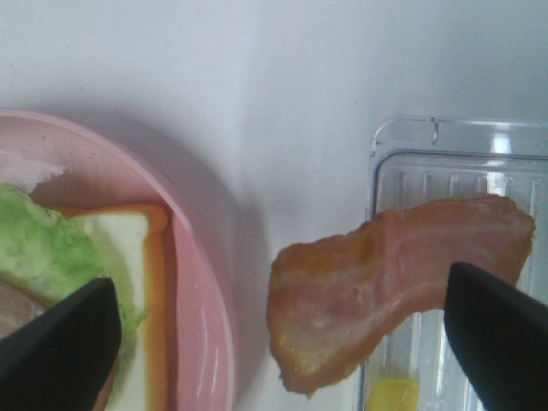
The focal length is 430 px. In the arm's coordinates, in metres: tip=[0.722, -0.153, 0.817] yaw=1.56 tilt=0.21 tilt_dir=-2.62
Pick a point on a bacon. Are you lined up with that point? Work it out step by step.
Bacon: pixel (341, 290)
Where the gripper would land: (274, 301)
Gap right in the image ~ 0.019 m
Gap up in the image ~ 0.002 m
Image right, in the arm's axes = (cos(yaw), sin(yaw)) = (cos(1.56), sin(1.56)) = (0.011, 1.000)
Image up, in the arm's axes = (-sin(yaw), cos(yaw)) = (-1.000, 0.011)
Move = gap right * image right + gap up * image up = 0.019 * (0.011, 1.000) + 0.002 * (-1.000, 0.011) = (-0.002, 0.019) m
New position = tip + move = (0.722, -0.153) + (-0.002, 0.019) = (0.720, -0.134) m
Length of the move = sqrt((-0.002)**2 + 0.019**2) = 0.019 m
Lined up (within 0.02 m)? 0.019 < 0.02, so yes
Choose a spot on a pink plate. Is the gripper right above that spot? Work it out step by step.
Pink plate: pixel (104, 175)
Where the gripper would land: (274, 301)
Gap right in the image ~ -0.088 m
Gap up in the image ~ 0.022 m
Image right, in the arm's axes = (cos(yaw), sin(yaw)) = (cos(1.56), sin(1.56)) = (0.011, 1.000)
Image up, in the arm's axes = (-sin(yaw), cos(yaw)) = (-1.000, 0.011)
Move = gap right * image right + gap up * image up = -0.088 * (0.011, 1.000) + 0.022 * (-1.000, 0.011) = (-0.023, -0.088) m
New position = tip + move = (0.722, -0.153) + (-0.023, -0.088) = (0.699, -0.241) m
Length of the move = sqrt((-0.023)**2 + (-0.088)**2) = 0.091 m
Lined up (within 0.02 m)? 0.091 >= 0.02, so no
